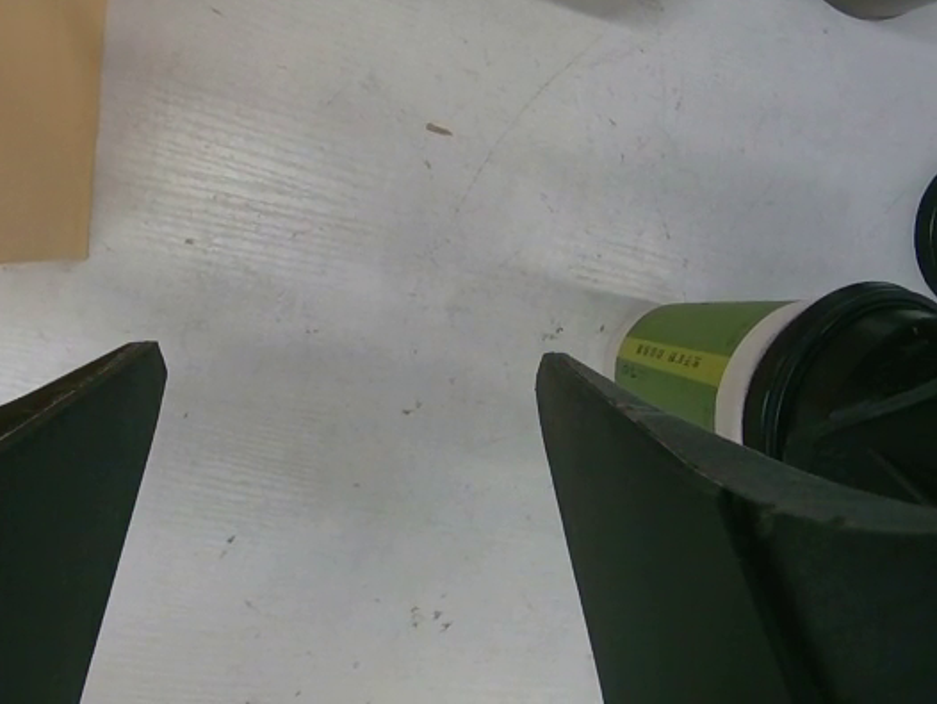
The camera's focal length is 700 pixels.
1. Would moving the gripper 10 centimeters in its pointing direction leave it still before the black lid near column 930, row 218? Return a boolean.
true
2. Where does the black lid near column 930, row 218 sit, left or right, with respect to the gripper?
I'm going with right.
